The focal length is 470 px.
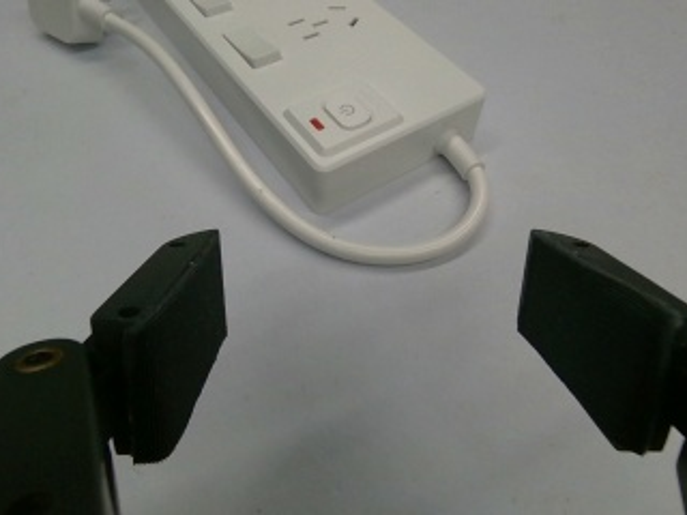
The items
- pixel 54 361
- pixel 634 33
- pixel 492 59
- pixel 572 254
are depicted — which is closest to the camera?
pixel 54 361

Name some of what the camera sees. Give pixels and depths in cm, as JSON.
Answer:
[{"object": "strip", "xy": [318, 76], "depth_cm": 19.1}]

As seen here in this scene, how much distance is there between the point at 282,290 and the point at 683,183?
18.1 cm

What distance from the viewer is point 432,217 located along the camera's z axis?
0.608ft

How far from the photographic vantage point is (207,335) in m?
0.091

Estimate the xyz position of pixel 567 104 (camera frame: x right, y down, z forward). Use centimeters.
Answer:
(11.0, -7.5, 22.7)

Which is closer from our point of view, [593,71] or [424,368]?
[424,368]

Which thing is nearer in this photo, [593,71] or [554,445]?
[554,445]

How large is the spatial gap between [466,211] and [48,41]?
0.223 metres

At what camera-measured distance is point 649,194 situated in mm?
198

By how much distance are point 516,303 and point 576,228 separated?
0.047 meters

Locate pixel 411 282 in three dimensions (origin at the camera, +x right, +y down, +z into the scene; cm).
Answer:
(2.4, 0.9, 16.9)

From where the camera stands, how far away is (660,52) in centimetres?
25.6

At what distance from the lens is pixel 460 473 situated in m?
0.135

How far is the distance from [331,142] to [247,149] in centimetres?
5.0

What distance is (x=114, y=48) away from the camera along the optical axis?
233 mm

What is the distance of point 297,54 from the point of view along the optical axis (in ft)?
0.650

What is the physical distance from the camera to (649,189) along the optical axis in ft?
0.654
